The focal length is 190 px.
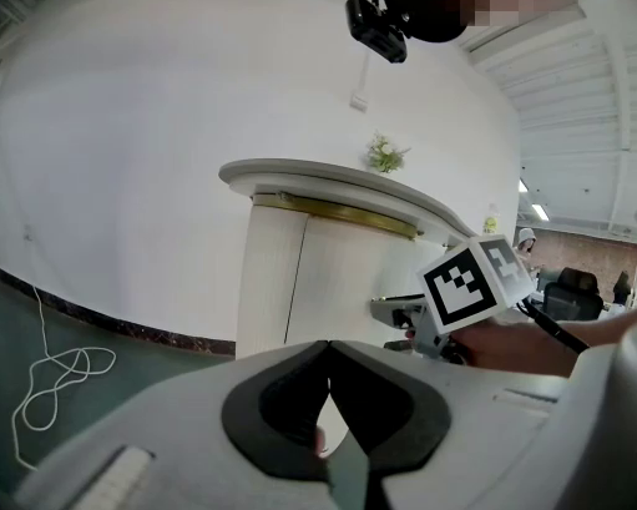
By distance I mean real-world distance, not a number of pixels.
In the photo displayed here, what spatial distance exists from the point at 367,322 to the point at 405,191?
8.36 inches

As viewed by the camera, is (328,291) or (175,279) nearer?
(328,291)

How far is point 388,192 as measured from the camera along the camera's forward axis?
7.60 inches

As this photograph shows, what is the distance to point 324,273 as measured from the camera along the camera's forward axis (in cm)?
27.9

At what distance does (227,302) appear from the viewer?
0.750m

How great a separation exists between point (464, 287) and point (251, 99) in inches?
36.31

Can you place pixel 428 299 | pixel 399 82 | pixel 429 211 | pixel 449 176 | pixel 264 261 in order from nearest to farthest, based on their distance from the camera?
1. pixel 428 299
2. pixel 429 211
3. pixel 264 261
4. pixel 399 82
5. pixel 449 176

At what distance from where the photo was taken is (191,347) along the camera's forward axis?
0.722 m

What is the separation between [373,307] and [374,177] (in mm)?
185

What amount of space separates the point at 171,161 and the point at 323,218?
29.13 inches

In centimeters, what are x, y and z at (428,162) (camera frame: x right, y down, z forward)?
(61.2, -52.1, 89.7)

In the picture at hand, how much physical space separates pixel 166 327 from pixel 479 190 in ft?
6.659

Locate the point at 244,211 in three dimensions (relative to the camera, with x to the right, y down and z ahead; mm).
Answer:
(-290, -170, 709)

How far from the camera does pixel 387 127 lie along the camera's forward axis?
799mm

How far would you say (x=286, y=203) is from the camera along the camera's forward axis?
27.7cm

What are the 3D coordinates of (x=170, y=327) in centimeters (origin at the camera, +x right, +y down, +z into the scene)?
(-65.6, 31.9, 69.2)

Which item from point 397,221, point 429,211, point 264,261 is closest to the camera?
point 429,211

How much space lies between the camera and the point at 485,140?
1.016 m

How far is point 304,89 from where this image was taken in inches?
26.26

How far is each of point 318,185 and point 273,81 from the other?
0.810 metres

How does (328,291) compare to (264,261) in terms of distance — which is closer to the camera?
(328,291)

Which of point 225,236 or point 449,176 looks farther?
point 449,176

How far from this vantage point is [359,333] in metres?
0.297
